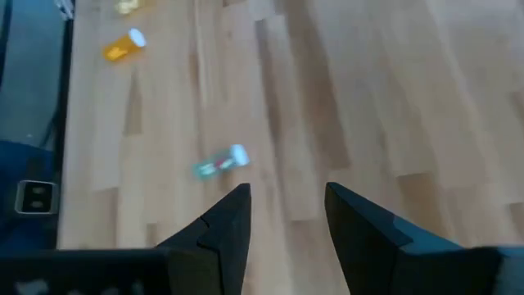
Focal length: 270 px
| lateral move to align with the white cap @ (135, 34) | Left: 8.4 in |
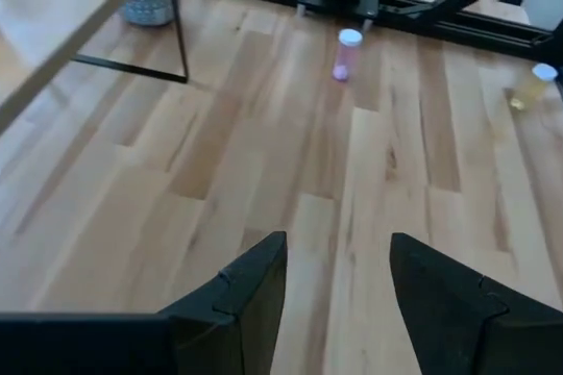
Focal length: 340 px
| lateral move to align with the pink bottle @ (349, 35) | Right: 1.3 in |
